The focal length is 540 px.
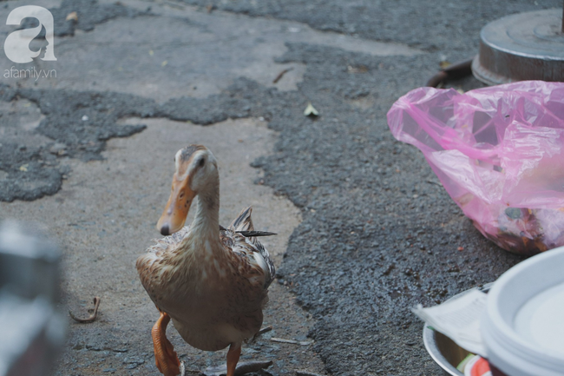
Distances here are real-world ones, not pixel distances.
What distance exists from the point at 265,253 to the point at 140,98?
259 cm

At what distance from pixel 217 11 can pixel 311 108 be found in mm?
2634

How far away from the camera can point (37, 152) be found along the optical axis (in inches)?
151

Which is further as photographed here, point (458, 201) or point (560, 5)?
point (560, 5)

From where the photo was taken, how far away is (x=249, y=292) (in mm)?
2086

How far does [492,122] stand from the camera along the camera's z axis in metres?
2.74

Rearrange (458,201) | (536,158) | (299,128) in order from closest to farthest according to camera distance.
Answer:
(536,158), (458,201), (299,128)

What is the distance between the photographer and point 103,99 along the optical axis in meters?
4.49

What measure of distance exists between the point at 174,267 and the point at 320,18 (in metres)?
4.66

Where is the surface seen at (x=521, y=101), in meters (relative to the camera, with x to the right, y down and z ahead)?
(1.18, -0.43, 2.65)

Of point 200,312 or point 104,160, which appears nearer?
point 200,312

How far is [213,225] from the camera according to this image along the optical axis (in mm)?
1961

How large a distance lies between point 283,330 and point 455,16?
470cm

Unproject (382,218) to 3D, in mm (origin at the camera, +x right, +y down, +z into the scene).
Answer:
(595, 180, 3201)

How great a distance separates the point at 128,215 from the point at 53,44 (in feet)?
9.63

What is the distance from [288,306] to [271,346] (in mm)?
253

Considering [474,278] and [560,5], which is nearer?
[474,278]

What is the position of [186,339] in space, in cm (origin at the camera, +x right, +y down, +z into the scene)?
(-38, 61, 218)

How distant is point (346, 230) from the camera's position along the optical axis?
3107mm

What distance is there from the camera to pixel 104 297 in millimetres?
2678

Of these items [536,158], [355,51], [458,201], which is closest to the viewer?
[536,158]

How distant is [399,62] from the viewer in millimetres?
5031

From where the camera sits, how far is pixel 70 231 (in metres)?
3.14
